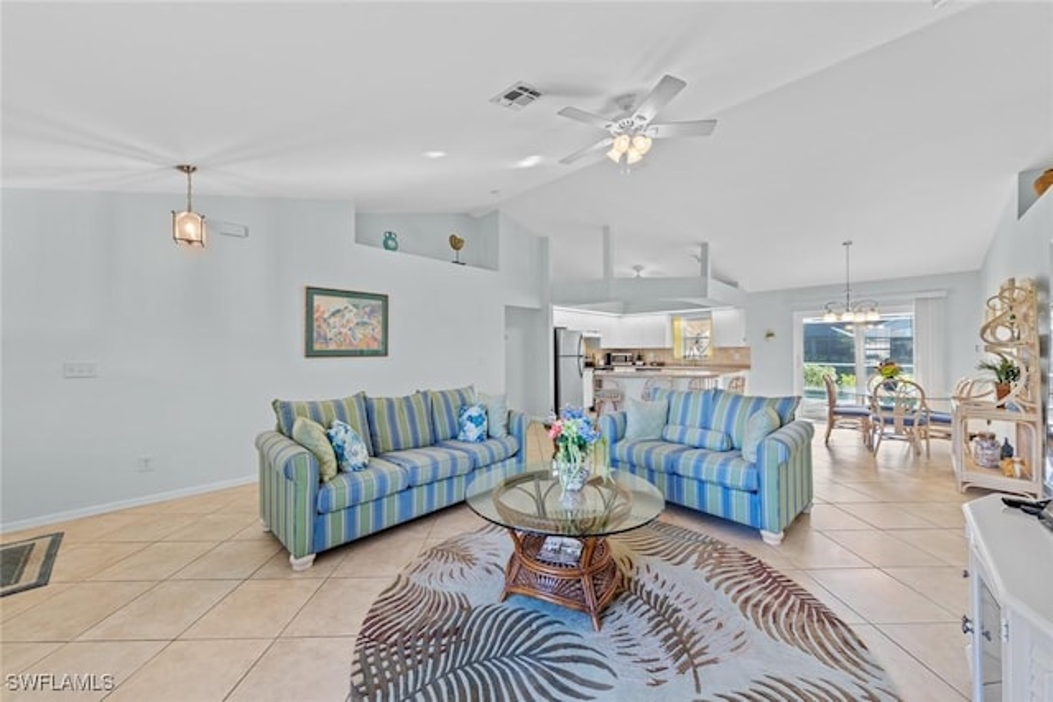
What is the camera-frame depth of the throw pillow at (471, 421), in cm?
382.8
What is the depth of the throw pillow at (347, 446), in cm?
296.5
